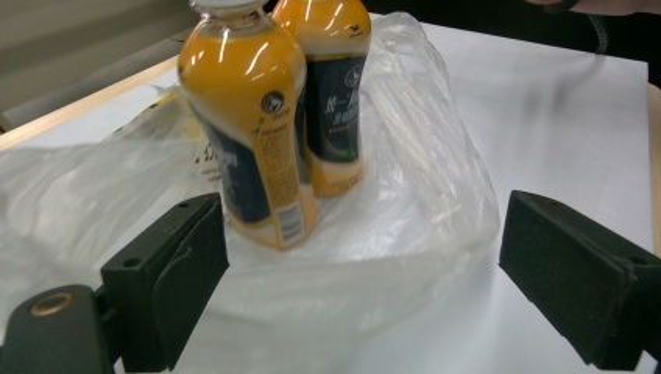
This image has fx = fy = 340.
Looking at the point at <98, 151> and the point at <649, 209>, the camera sits closer to the point at <649, 209>.
The camera is separated from the point at <591, 251> by 6.8 cm.
Checking the point at <150, 144> against the point at <47, 53>, the one with less depth is the point at <150, 144>.
The point at <574, 170> sits 28.2 cm from the camera.
The vector from the point at <591, 251> to the point at <47, 53> has a length of 163.7 cm.
The Euclidean distance from the point at <649, 209> to the point at <421, 158> measures 17.1 cm.
